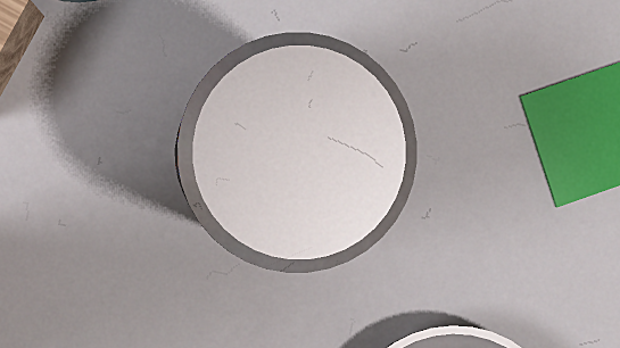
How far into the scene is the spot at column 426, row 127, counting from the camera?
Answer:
around 42.6 centimetres
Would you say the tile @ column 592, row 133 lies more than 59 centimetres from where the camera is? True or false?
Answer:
false
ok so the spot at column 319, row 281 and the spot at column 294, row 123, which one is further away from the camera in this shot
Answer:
the spot at column 319, row 281
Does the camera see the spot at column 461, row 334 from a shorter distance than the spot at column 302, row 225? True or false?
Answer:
false
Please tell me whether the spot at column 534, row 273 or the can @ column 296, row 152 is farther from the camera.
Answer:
the spot at column 534, row 273
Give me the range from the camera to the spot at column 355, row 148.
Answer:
around 29.9 centimetres
